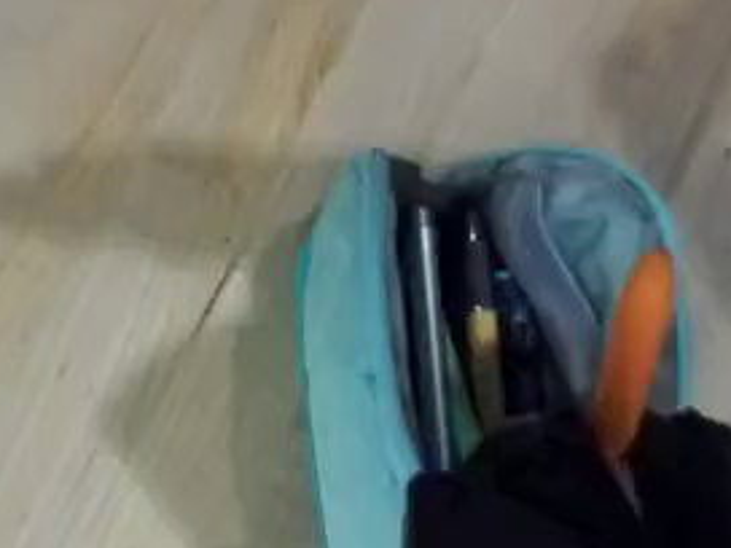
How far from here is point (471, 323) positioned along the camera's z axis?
1.078 ft

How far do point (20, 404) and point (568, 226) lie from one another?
19.4 centimetres

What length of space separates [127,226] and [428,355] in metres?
0.12

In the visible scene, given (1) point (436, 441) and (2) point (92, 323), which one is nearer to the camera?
(1) point (436, 441)

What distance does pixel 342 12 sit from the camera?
36.5 centimetres

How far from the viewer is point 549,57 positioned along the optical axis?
37.5cm

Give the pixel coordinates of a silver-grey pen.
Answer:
(420, 310)

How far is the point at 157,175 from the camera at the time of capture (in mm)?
350

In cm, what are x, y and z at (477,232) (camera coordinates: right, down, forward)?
(3.8, -1.4, 32.9)

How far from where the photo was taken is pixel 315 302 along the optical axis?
29.0 centimetres

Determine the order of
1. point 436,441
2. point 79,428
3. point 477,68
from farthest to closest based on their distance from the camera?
1. point 477,68
2. point 79,428
3. point 436,441

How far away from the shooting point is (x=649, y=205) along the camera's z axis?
11.49 inches

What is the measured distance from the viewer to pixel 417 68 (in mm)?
367

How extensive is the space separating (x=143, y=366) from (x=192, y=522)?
5.7 centimetres

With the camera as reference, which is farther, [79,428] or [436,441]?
[79,428]

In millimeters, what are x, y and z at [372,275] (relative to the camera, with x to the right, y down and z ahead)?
(2, 1, 264)

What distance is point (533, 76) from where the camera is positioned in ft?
1.23

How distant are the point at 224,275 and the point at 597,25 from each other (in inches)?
6.70
